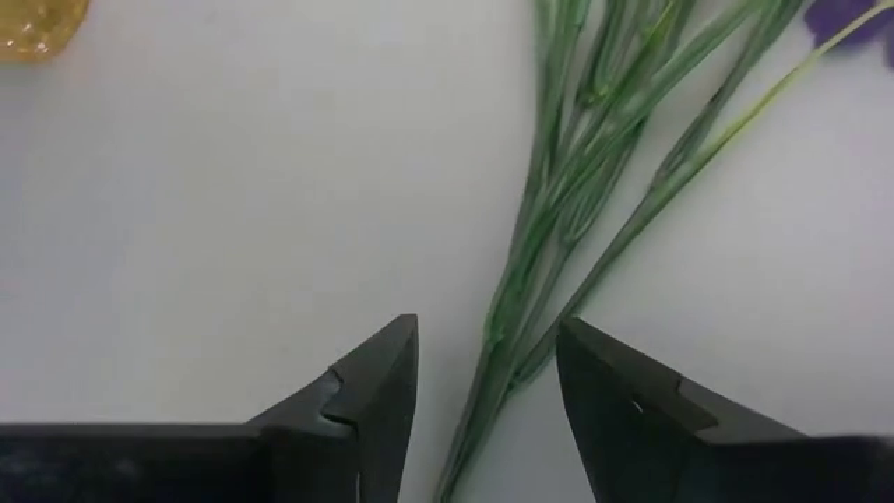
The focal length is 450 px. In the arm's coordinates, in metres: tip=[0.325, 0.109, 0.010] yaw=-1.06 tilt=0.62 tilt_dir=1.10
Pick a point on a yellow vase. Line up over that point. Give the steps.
Yellow vase: at (42, 35)
Where the gripper would land: (510, 329)
Offset right in the image ≈ -0.201 m
Offset up in the image ≈ 0.124 m
Image right, in the arm's axes = (cos(yaw), sin(yaw)) = (cos(-1.06), sin(-1.06)) = (0.489, -0.872)
Image up, in the arm's axes = (-sin(yaw), cos(yaw)) = (0.872, 0.489)
Move = offset right · image right + offset up · image up = -0.201 · (0.489, -0.872) + 0.124 · (0.872, 0.489) = (0.010, 0.236) m
New position = tip + move = (0.325, 0.109) + (0.010, 0.236) = (0.335, 0.345) m
Length of the move = √(0.010² + 0.236²) = 0.236 m
Lined up already (within 0.02 m)? 0.236 ≥ 0.02, so no
